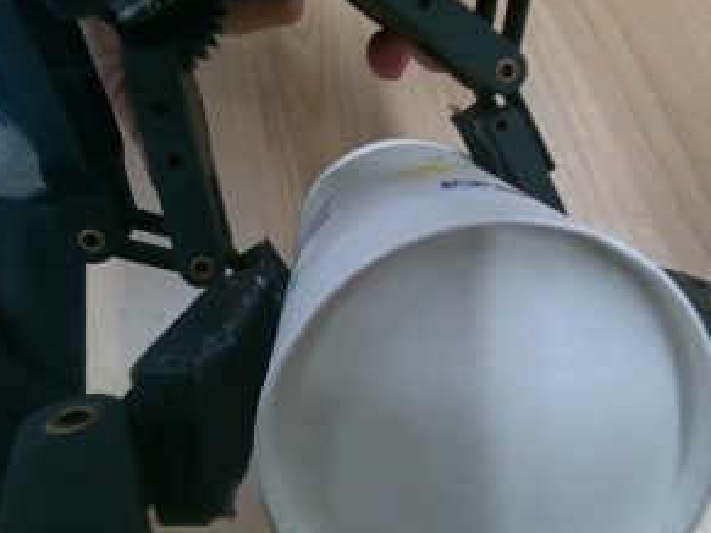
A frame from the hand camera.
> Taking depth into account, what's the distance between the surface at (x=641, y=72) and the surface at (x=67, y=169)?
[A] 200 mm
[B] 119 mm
[A]
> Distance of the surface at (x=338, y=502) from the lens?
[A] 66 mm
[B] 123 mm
[A]
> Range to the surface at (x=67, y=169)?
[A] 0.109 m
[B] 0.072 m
[A]
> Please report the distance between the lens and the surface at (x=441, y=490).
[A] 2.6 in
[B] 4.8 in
[A]
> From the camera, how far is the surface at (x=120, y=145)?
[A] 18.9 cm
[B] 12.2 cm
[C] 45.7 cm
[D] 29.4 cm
[B]
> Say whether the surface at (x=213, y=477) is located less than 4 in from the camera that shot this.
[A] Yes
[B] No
[A]
